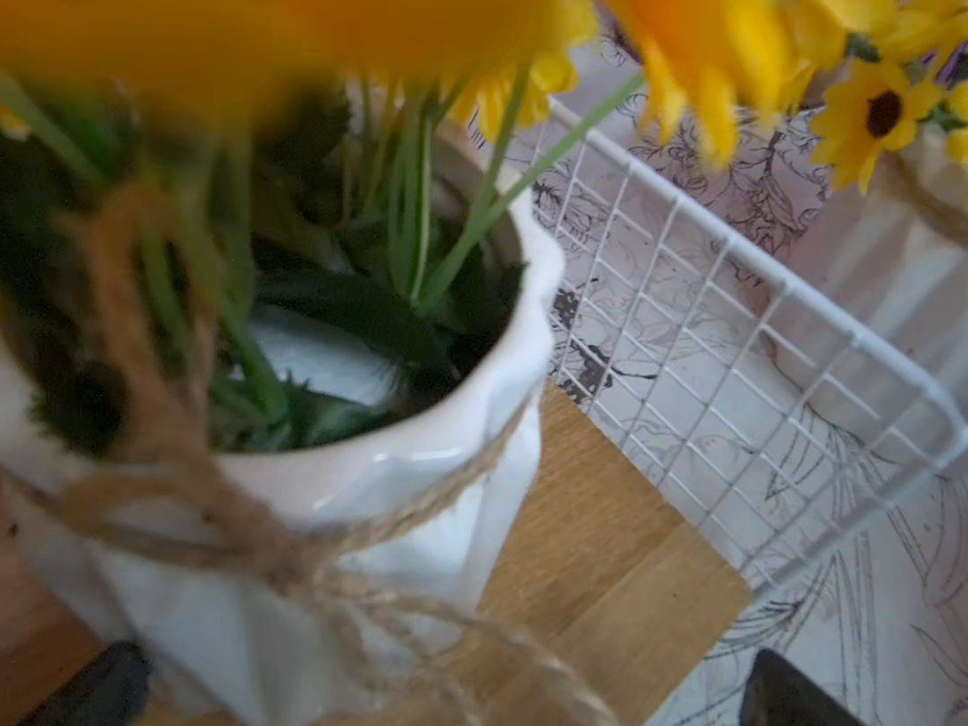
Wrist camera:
fingertips—the twine at pixel (944, 217) distance? Roughly is fine. Don't use digits. -> seven inches
Q: fingertip offset to the white sunflower pot at pixel (908, 280) in gripper frame? Roughly is fine. Don't use digits. -> five inches right, one inch up, four inches forward
